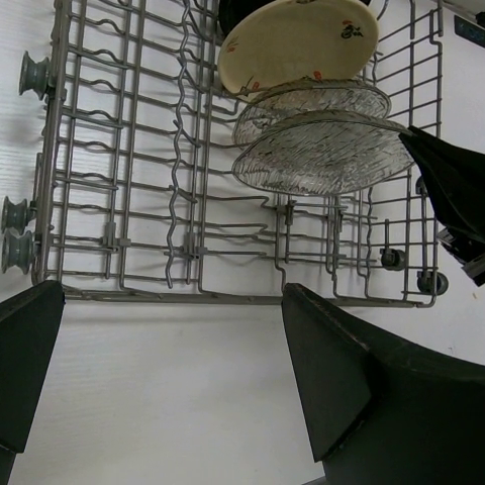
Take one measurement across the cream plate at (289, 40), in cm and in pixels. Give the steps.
True size ≈ 14.4 cm
Edge pixels: (221, 51), (378, 30)
Size in the image = √((378 − 221)² + (51 − 30)²) = 158 px
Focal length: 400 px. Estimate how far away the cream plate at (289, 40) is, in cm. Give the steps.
Distance = focal length × true size ÷ size in the image = 400 × 14.4 ÷ 158 = 36.5 cm
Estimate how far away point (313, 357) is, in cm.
11.3
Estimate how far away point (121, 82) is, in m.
0.38
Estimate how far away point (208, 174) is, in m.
0.43
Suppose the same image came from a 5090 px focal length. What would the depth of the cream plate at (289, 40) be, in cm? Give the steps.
Distance = focal length × true size ÷ size in the image = 5090 × 14.4 ÷ 158 = 463.9 cm
